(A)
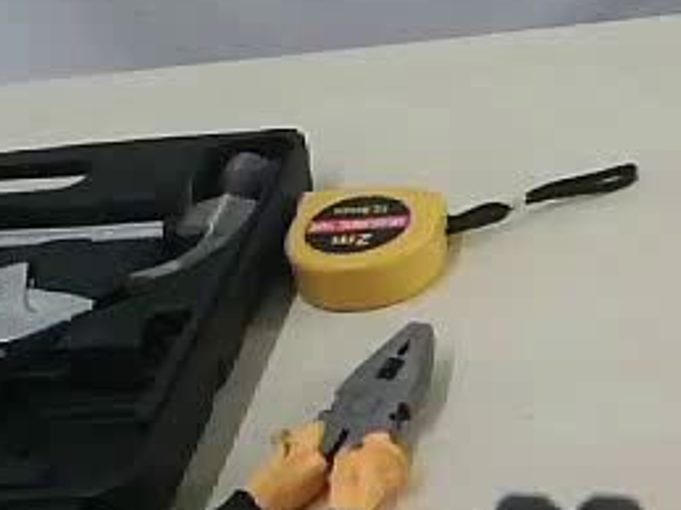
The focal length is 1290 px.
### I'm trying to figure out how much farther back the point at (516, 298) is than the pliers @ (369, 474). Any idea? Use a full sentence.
The depth of the point at (516, 298) minus the depth of the pliers @ (369, 474) comes out to 6.7 centimetres.

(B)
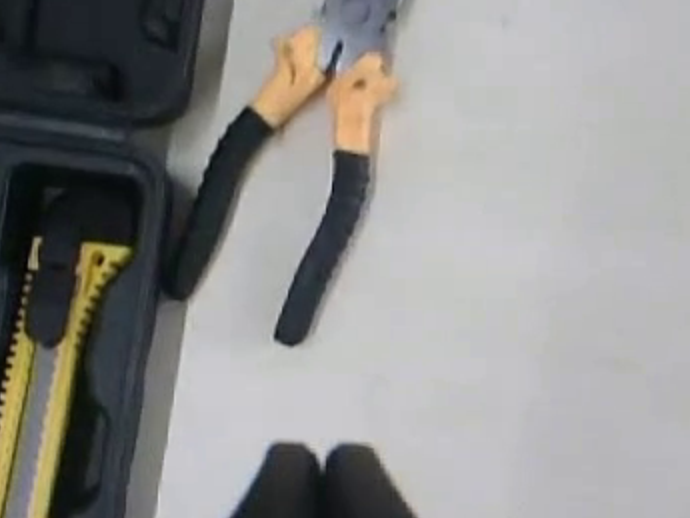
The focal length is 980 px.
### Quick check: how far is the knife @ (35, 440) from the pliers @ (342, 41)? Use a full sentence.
Measured in 3D, the distance from the knife @ (35, 440) to the pliers @ (342, 41) is 16.7 centimetres.

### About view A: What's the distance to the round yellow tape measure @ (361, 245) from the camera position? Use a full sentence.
The round yellow tape measure @ (361, 245) sits 47.9 centimetres from the camera.

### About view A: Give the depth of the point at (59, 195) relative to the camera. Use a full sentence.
From the lens, the point at (59, 195) is about 53.8 centimetres away.

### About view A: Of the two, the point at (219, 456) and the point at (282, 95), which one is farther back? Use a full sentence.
Looking at the point at (219, 456) and the point at (282, 95), the one further back is the point at (282, 95).

